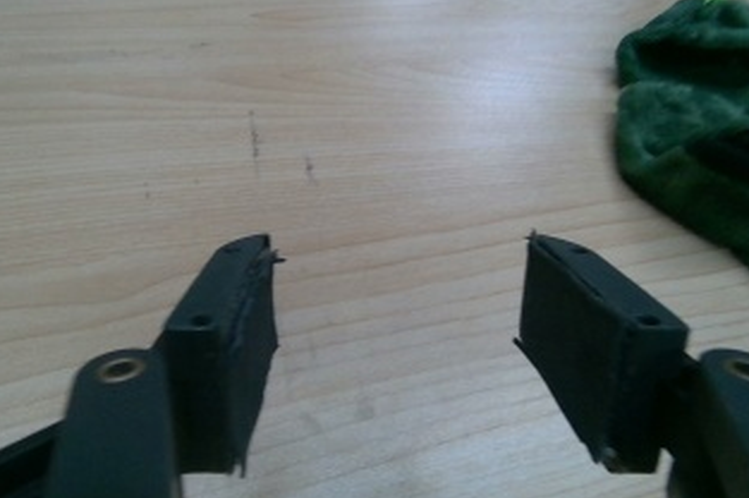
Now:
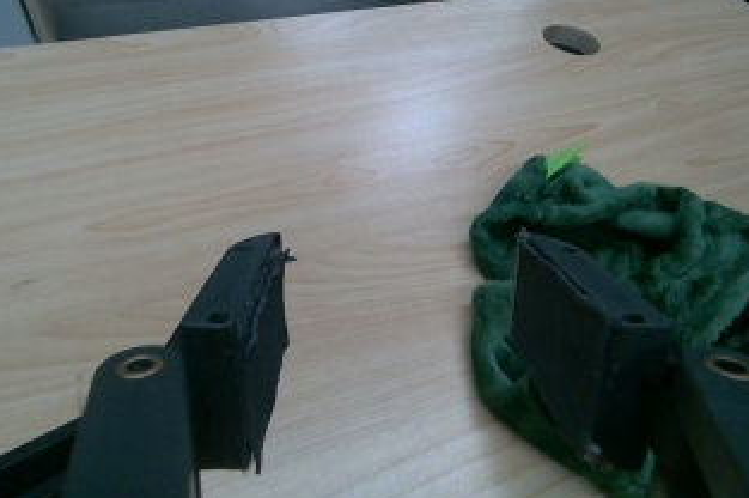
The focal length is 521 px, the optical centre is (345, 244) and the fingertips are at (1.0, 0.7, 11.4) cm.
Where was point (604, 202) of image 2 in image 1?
out of view
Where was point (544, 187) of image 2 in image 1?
[701, 11]
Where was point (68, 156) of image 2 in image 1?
out of view
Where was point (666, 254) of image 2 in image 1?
out of view
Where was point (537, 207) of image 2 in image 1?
[692, 27]
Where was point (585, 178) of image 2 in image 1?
[747, 4]
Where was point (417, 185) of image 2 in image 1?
[559, 21]
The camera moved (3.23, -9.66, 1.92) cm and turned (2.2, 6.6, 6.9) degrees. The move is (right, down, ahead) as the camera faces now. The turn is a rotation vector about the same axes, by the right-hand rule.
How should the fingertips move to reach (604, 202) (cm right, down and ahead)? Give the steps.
Same point in image 1: out of view, so can't triangulate
Estimated depth ≈ 26.0 cm
Right of the camera = (x − centre x) × depth / focal length = (604 − 345) × 26.0 / 521 = 12.9 cm
Down from the camera = (y − centre y) × depth / focal length = (202 − 244) × 26.0 / 521 = -2.1 cm
From the fingertips = (right, down, depth) − fingertips = (12.9, -2.1, 26.0) − (1.0, 0.7, 11.4) = (11.9, -2.8, 14.6) cm
Between the fingers? no
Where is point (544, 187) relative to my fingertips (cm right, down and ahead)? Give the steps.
Same point in image 1: (701, 11)
Lens distortion: small
With the camera's turn undone = (701, 11) rotated by (-2.2, -6.6, -6.9) degrees = (588, 14)
Shift in y = 14 − 187 = -173 px
Pixels from centre = 14 − 244 = -230 px
Depth = (focal length × move down − pixels from centre × move ahead) / shift = (521 × (-9.66) − (-230) × 1.92) / (-173) = (-5032.86 − (-441.6)) / (-173) = -4591.26 / (-173) = 26.5 cm
Right of the camera = (x − centre x) × depth / focal length = (544 − 345) × 26.5 / 521 = 10.1 cm
Down from the camera = (y − centre y) × depth / focal length = (187 − 244) × 26.5 / 521 = -2.9 cm
From the fingertips = (right, down, depth) − fingertips = (10.1, -2.9, 26.5) − (1.0, 0.7, 11.4) = (9.1, -3.6, 15.1) cm
Between the fingers? no
